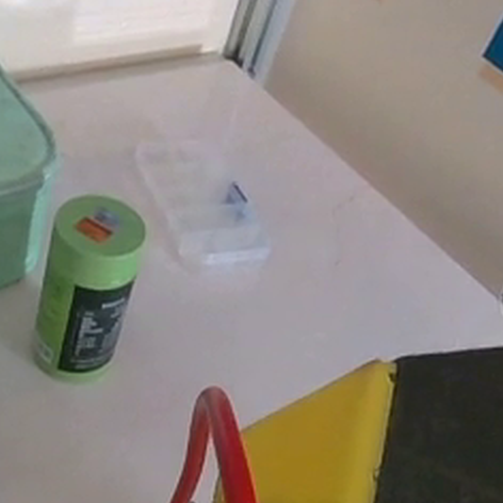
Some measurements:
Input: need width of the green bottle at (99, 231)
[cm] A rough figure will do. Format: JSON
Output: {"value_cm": 5}
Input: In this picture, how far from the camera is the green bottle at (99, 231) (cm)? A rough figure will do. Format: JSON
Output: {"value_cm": 44}
